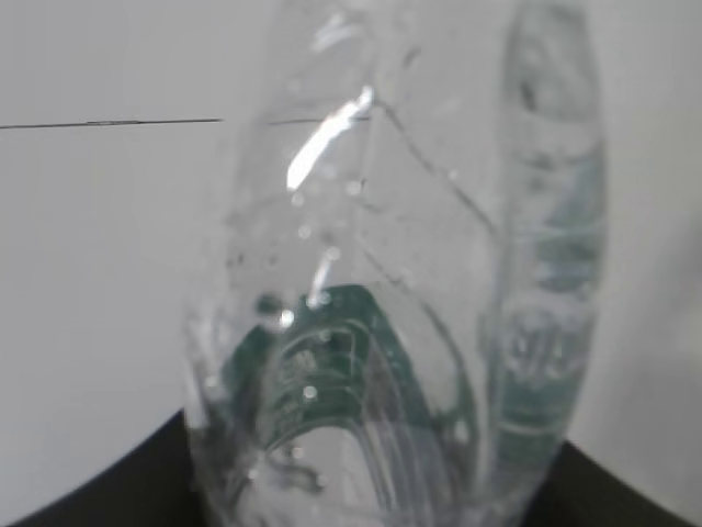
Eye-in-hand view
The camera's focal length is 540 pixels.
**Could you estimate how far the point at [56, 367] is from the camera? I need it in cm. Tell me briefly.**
Maybe 39.8 centimeters.

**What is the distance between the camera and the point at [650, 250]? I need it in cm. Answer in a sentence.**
The camera is 17.5 centimeters from the point at [650, 250].

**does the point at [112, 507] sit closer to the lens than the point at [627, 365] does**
Yes

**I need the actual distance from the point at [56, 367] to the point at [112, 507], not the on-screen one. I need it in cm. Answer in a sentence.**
It comes to 38.4 centimeters.

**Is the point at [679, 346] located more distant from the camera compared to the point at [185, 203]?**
No

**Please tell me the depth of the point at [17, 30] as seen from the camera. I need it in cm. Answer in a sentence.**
That's 47.1 centimeters.

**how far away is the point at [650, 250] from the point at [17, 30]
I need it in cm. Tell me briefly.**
Roughly 52.1 centimeters.

